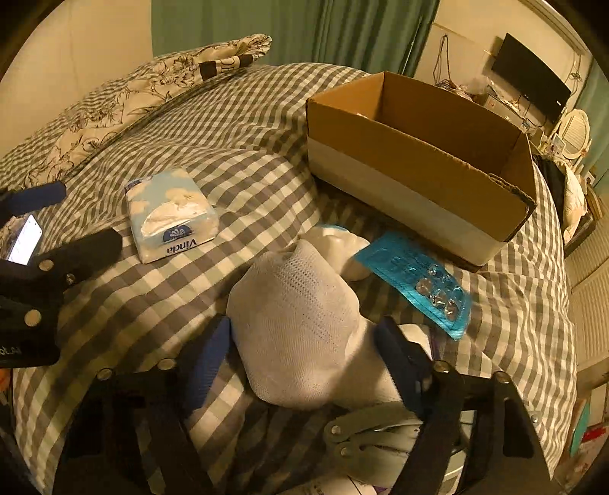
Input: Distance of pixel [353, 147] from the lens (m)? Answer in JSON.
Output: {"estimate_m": 0.184}
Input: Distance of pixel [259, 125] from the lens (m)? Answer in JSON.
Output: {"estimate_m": 0.285}
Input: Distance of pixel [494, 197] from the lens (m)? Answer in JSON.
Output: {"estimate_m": 0.124}
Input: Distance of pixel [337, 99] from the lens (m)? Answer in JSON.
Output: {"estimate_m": 0.214}
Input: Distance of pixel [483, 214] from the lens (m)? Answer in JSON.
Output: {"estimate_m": 0.141}
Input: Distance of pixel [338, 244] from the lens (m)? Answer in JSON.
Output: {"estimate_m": 0.163}
